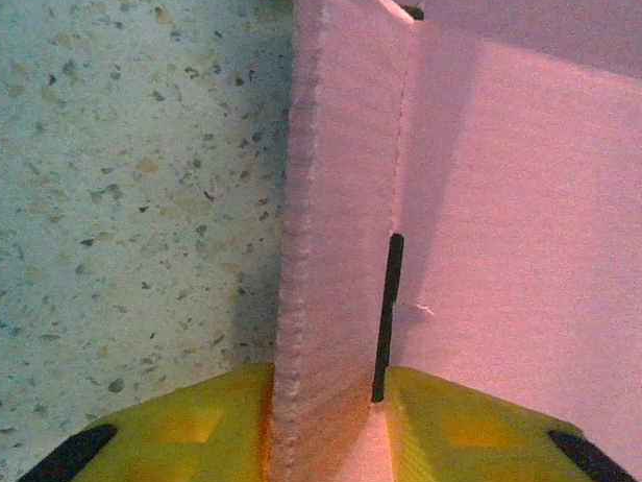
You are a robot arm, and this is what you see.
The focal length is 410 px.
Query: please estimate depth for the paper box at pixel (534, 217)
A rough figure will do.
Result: The distance between the lens and the paper box at pixel (534, 217) is 10 centimetres.
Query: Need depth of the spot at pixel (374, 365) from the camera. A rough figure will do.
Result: The spot at pixel (374, 365) is at a depth of 10 centimetres.
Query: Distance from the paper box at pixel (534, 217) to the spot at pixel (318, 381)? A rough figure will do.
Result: The distance separating the spot at pixel (318, 381) and the paper box at pixel (534, 217) is roughly 7 centimetres.
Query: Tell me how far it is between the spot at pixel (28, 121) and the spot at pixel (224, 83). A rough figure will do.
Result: Measured point to point, the spot at pixel (28, 121) and the spot at pixel (224, 83) are 4 centimetres apart.
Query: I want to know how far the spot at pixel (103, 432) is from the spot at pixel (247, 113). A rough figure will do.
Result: The spot at pixel (103, 432) and the spot at pixel (247, 113) sit about 7 centimetres from each other.
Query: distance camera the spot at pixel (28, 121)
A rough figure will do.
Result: Along the camera's viewing axis, the spot at pixel (28, 121) is 8 centimetres out.
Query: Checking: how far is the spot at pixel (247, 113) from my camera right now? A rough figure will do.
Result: The spot at pixel (247, 113) is at a depth of 9 centimetres.
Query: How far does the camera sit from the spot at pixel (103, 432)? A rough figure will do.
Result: The spot at pixel (103, 432) has a depth from the camera of 6 centimetres.
